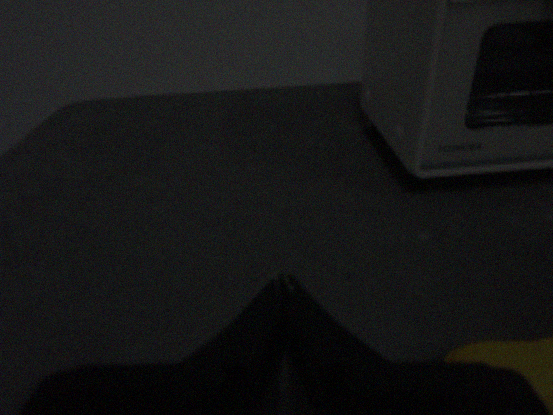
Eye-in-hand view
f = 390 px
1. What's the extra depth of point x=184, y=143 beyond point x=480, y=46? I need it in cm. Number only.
21.9
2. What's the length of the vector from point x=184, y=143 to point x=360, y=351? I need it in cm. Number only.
48.8
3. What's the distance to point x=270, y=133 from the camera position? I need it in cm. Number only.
55.2
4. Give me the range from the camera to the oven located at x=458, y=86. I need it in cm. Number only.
33.0
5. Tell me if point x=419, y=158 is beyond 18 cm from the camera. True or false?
True.
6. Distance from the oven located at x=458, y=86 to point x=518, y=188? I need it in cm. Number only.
14.1
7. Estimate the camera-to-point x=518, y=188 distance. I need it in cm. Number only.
40.0
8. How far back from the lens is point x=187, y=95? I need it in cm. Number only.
71.6
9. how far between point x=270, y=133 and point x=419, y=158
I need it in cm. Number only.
24.3
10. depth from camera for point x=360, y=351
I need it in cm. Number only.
8.1
